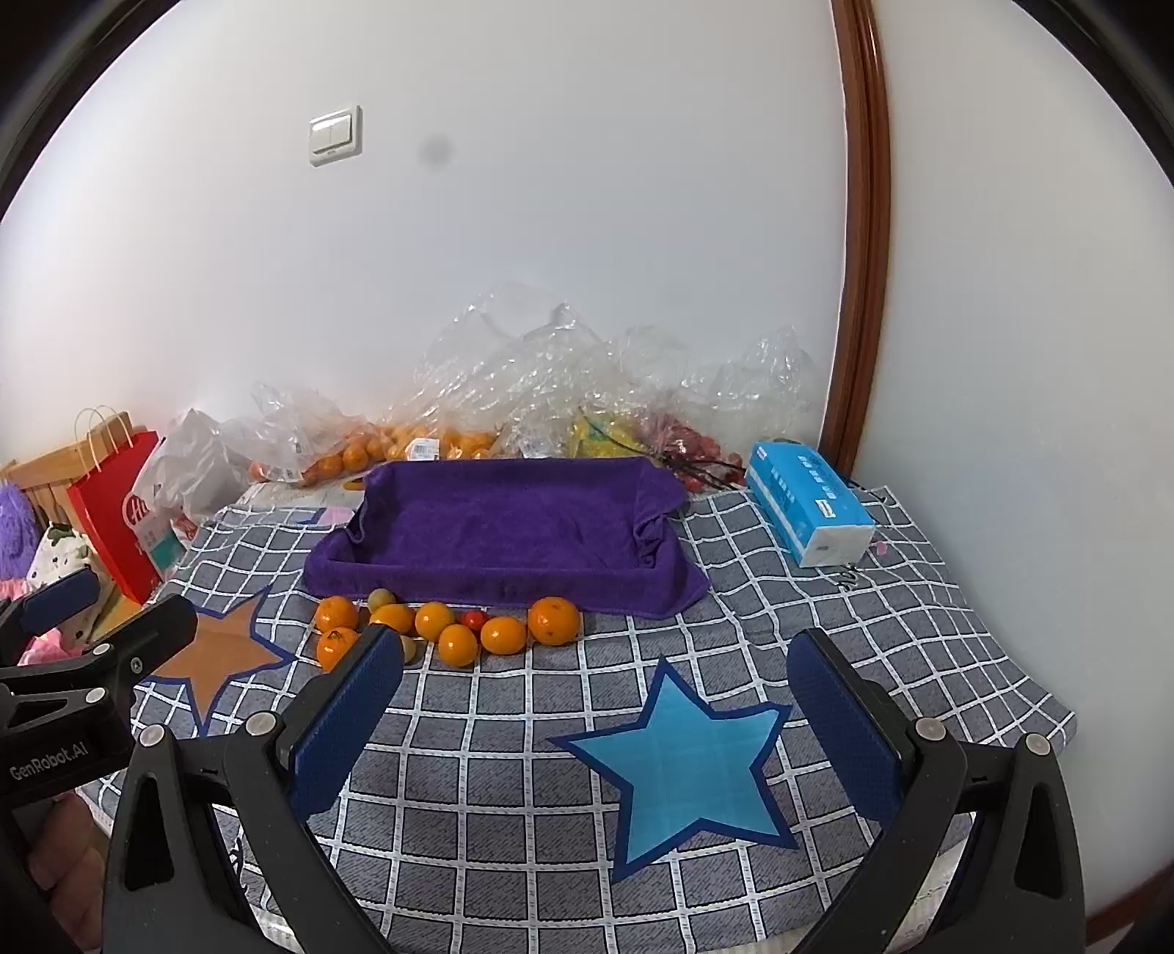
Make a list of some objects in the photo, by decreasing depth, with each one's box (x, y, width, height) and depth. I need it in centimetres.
- orange fruit: [342, 443, 26, 30]; 59.3 cm
- orange fruit: [316, 454, 27, 26]; 57.7 cm
- purple towel: [304, 457, 405, 162]; 47.3 cm
- clear plastic bag: [217, 384, 156, 98]; 46.3 cm
- blue tissue box: [747, 443, 127, 124]; 39.6 cm
- orange fruit: [371, 604, 44, 31]; 34.9 cm
- orange fruit: [528, 597, 53, 49]; 34.7 cm
- orange fruit: [415, 602, 40, 40]; 34.6 cm
- orange fruit: [480, 616, 47, 39]; 33.9 cm
- orange fruit: [314, 596, 46, 37]; 33.9 cm
- orange fruit: [436, 624, 43, 43]; 32.6 cm
- orange fruit: [316, 627, 43, 45]; 29.8 cm

